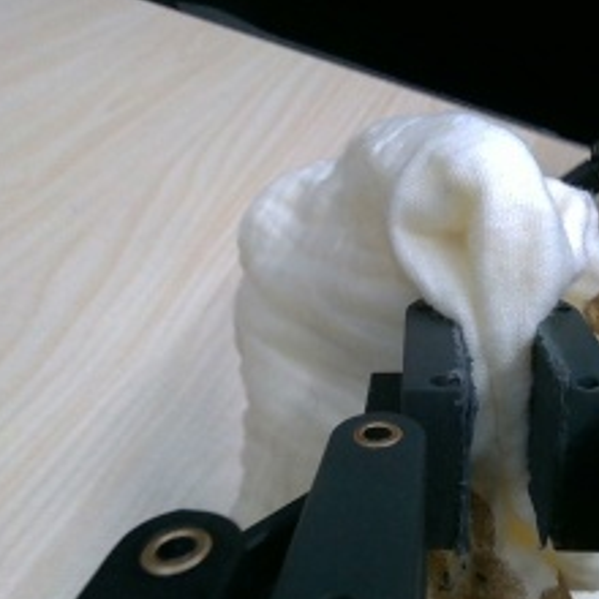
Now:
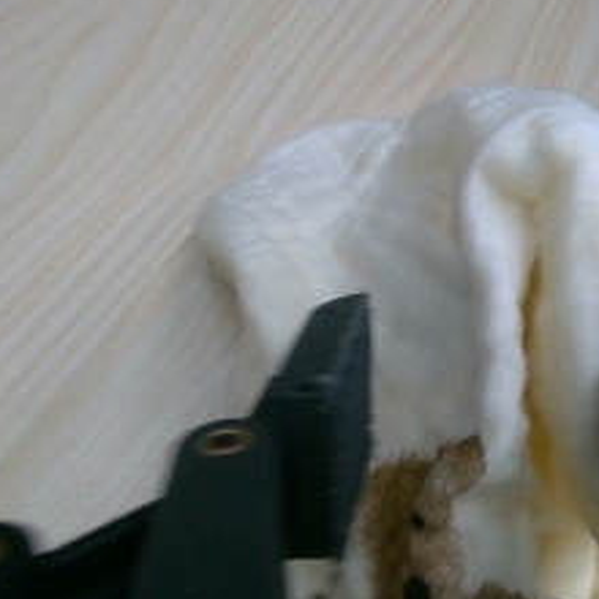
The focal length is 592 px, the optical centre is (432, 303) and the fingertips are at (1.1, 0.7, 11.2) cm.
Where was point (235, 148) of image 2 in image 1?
[197, 328]
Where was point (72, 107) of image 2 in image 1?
[63, 304]
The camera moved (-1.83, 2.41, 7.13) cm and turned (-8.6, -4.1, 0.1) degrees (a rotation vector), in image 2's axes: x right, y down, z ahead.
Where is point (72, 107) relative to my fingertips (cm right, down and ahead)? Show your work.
Match in image 1: (63, 304)
Lens distortion: small
Without the rotation = (63, 304) rotated by (8.6, 4.1, -0.1) degrees = (116, 217)
Parallax in y = 217 − 107 = 110 px
Pixels from centre = 217 − 303 = -86 px
Depth = (focal length × move down − pixels from centre × move ahead) / parallax = (592 × 2.41 − (-86) × 7.13) / 110 = (1426.72 − (-613.18)) / 110 = 2039.9 / 110 = 18.5 cm
Right of the camera ≈ -11.4 cm
Down from the camera ≈ -6.2 cm
Offset = (right, down, depth) − fingertips = (-11.4, -6.2, 18.5) − (1.1, 0.7, 11.2) = (-12.5, -6.9, 7.3) cm
Would the fingertips close on that exact spot? no
